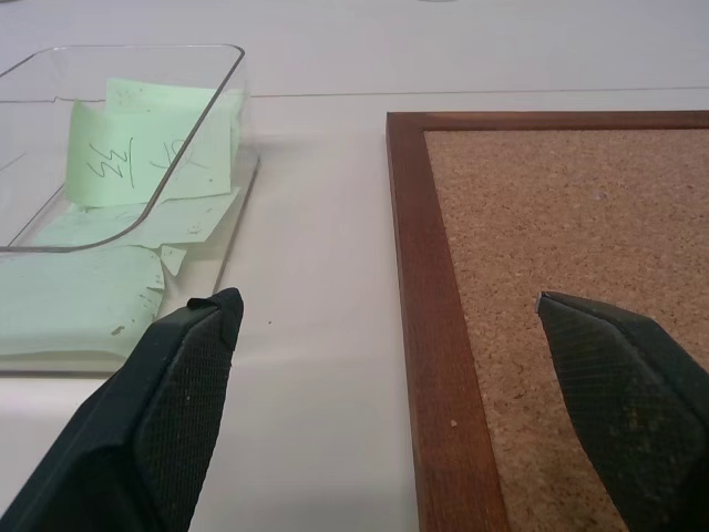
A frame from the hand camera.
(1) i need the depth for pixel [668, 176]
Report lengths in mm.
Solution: about 204 mm
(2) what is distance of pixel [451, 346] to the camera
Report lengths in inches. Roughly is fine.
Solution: about 5 in
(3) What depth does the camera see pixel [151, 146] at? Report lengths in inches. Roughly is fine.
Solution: about 8 in
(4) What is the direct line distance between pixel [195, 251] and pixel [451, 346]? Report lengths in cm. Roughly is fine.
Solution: about 11 cm
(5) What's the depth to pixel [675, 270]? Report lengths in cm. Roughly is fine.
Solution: about 16 cm
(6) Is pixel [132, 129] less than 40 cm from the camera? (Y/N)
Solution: Y
